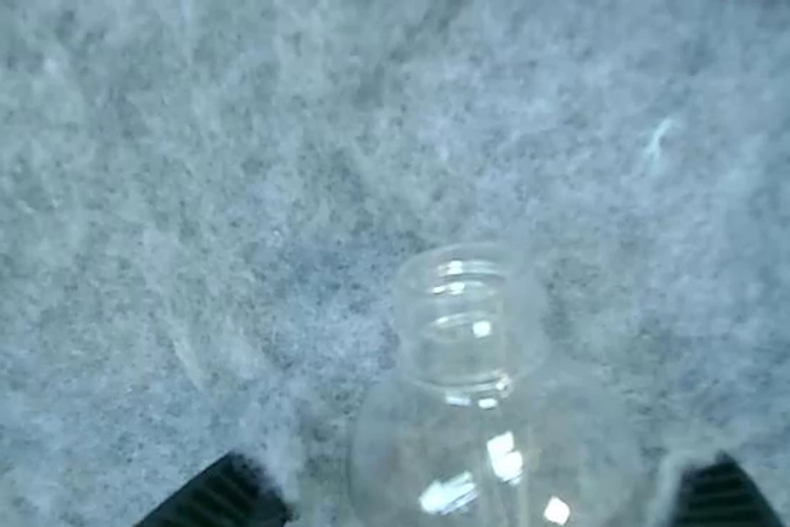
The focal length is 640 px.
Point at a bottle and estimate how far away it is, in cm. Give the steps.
Position in the image: (499, 474)
Edge pixels: (349, 464), (642, 464)
Span in the image = 642 - 349 = 293 px
Physical span: about 5.1 cm
Depth = focal length * physical span / span in the image = 640 * 5.1 / 293 = 11.1 cm
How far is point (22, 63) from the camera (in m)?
0.090
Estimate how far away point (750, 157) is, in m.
0.093
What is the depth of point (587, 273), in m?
0.102
